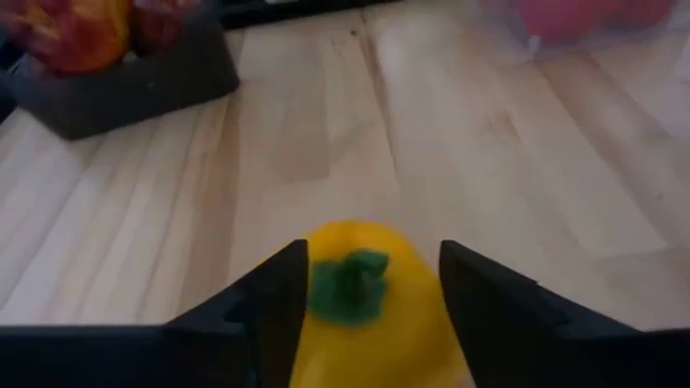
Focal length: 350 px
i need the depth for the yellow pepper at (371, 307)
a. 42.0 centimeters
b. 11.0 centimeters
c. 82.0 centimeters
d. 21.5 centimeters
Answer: b
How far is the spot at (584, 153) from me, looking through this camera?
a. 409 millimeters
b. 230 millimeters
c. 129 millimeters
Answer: b
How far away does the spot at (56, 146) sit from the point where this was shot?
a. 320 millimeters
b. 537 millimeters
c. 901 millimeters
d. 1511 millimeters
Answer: a
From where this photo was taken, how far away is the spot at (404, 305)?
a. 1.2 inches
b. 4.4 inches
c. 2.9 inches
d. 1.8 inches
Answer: b
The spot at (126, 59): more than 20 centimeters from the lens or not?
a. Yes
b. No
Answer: a
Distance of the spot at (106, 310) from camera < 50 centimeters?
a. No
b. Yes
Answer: b
